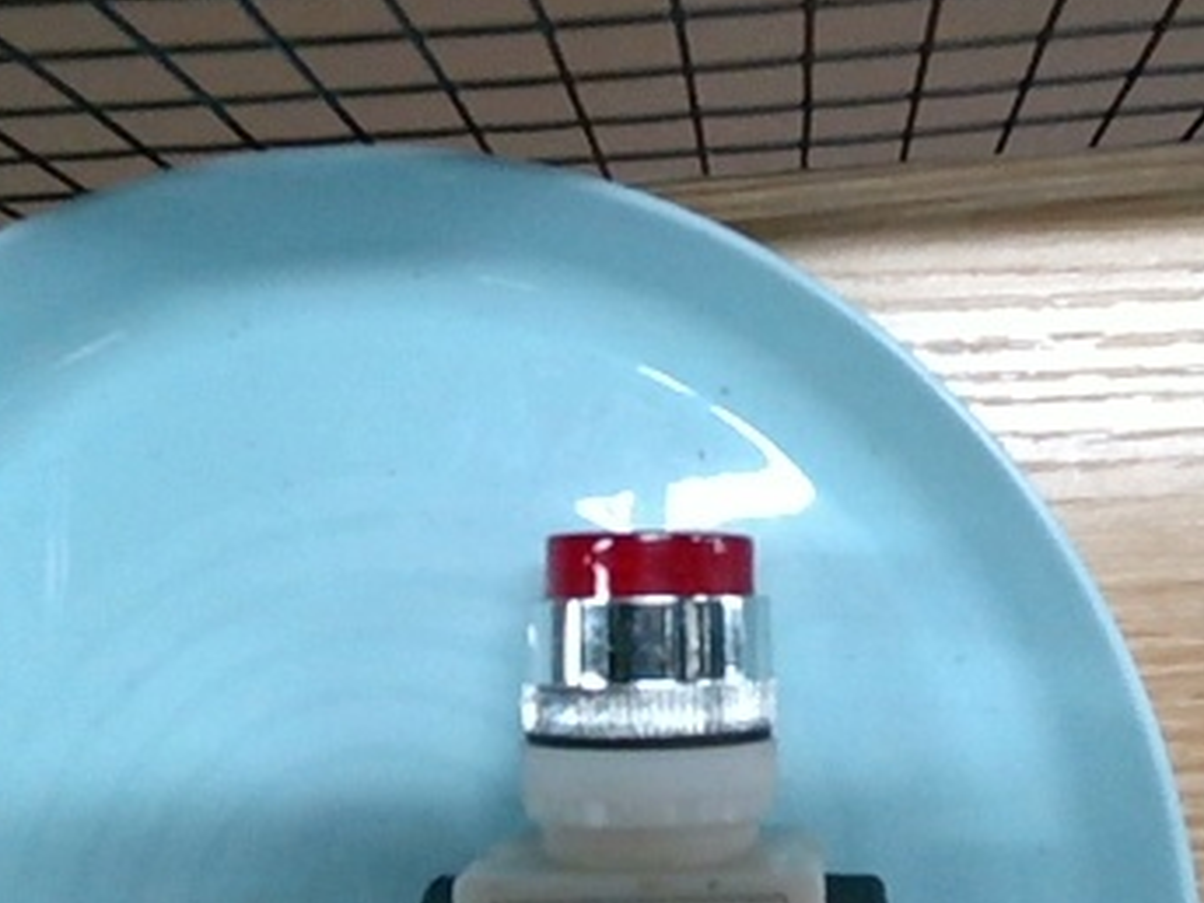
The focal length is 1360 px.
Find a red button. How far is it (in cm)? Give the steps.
Pixel: (586, 565)
Edge pixels: (547, 565), (750, 565)
Size in pixels = 750 - 547 = 203 px
Actual size ~ 2.2 cm
Distance from the camera = focal length * actual size / size in pixels = 1360 * 2.2 / 203 = 14.7 cm
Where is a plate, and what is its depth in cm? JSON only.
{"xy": [68, 656], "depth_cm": 16.6}
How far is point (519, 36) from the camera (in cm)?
16.0
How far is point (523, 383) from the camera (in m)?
0.169
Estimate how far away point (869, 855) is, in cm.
16.1
